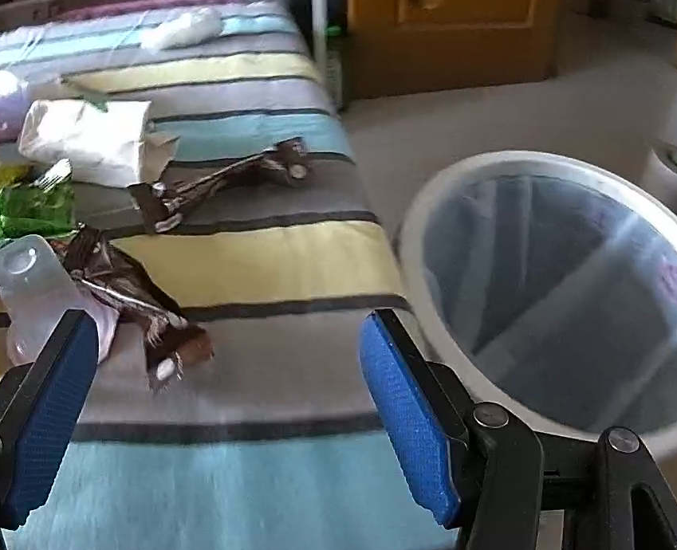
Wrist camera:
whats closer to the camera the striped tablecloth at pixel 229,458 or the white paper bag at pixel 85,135 striped tablecloth
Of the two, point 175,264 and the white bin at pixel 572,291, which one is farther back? white bin at pixel 572,291
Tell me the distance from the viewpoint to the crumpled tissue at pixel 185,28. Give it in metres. 0.358
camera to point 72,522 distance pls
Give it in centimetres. 12.2
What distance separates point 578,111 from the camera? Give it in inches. 56.9
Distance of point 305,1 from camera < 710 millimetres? No.
